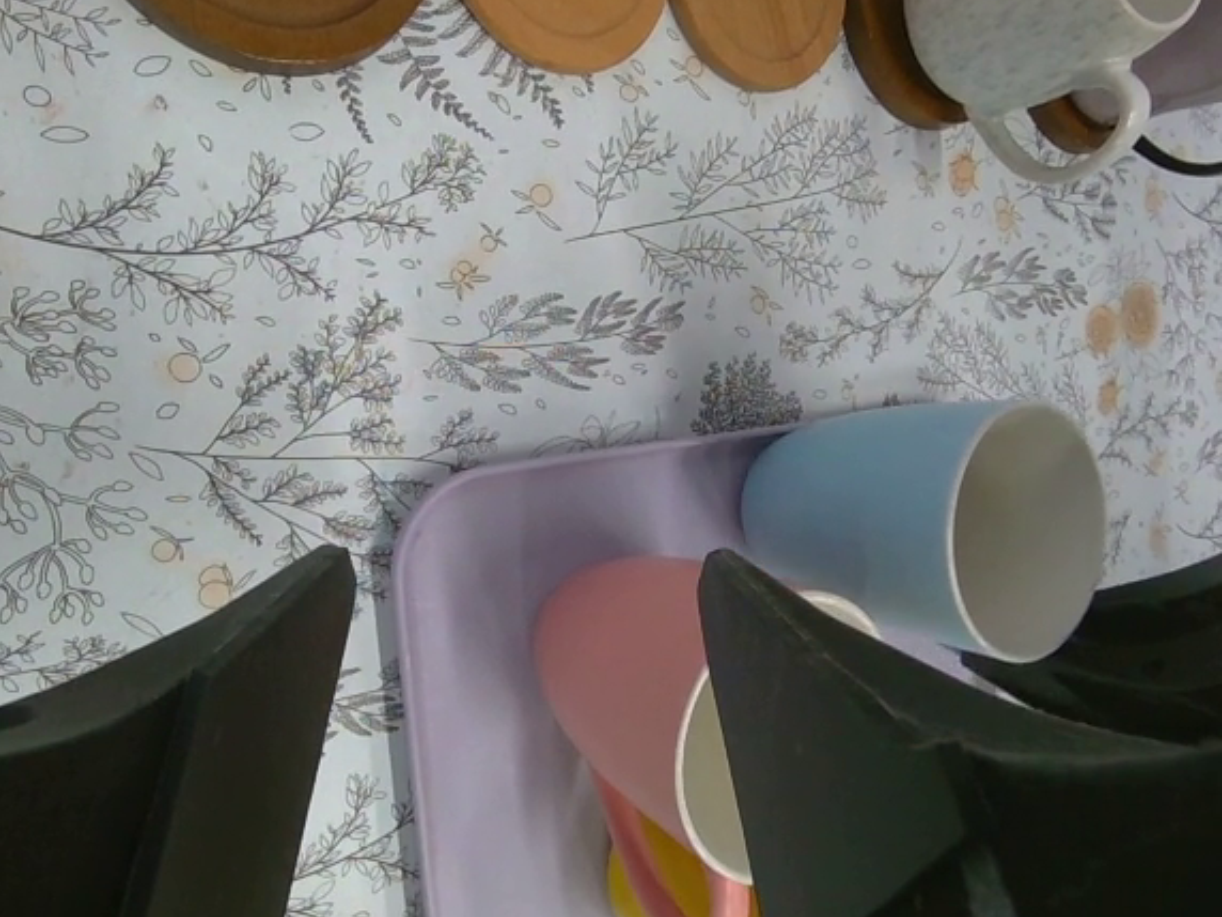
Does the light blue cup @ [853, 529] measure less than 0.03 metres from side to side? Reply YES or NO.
NO
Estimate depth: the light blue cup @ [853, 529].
About 10.9 inches from the camera.
